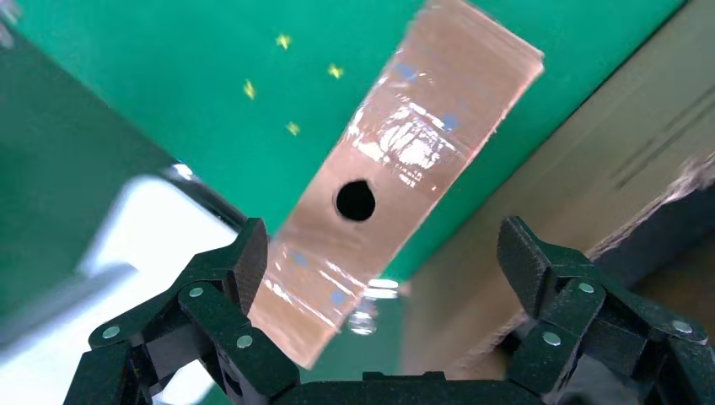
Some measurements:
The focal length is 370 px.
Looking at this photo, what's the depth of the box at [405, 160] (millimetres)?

159

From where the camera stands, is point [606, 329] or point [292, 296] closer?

point [606, 329]

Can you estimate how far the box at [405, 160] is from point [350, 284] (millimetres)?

67

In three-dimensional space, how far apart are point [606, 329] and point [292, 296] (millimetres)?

137

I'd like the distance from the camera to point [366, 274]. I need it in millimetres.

178

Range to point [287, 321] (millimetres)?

194

